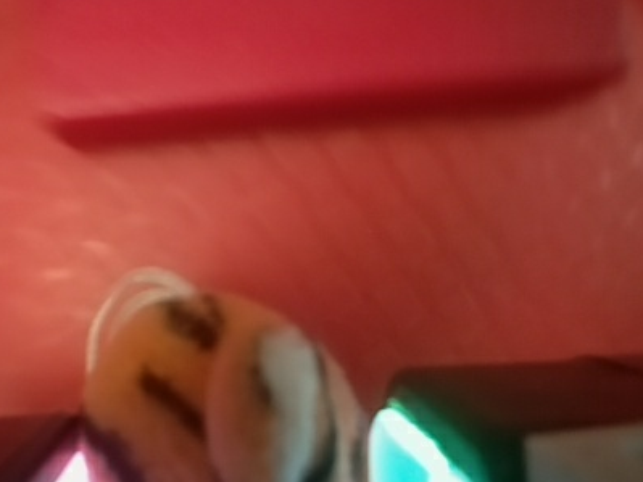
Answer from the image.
Q1. Estimate how far from the lens the point at (603, 270) is.
A1. 10.2 centimeters

Q2. How far into the scene is the point at (68, 281), counting from the camera?
A2. 8.5 centimeters

Q3. What's the distance from my viewpoint to the point at (626, 336)?
A3. 10.3 centimeters

Q4. please estimate depth for the point at (295, 33)
A4. 7.8 centimeters

Q5. Estimate the distance between the camera and the point at (58, 195).
A5. 8.6 centimeters

Q6. How far off is the point at (466, 202) from whoever took this picture?
A6. 9.8 centimeters

Q7. What's the depth to the point at (597, 5)?
A7. 8.7 centimeters

